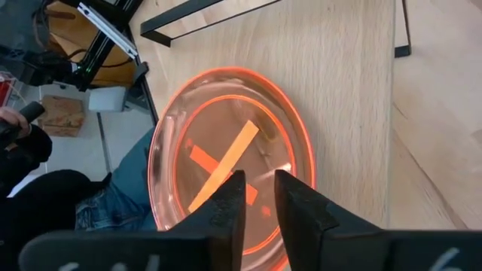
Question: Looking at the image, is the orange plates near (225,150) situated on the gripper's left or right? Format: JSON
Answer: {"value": "left"}

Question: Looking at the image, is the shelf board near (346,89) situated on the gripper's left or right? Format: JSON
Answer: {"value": "right"}

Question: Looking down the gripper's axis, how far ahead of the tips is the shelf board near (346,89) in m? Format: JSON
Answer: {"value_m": 0.047}

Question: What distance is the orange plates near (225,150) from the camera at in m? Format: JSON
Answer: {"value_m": 0.191}

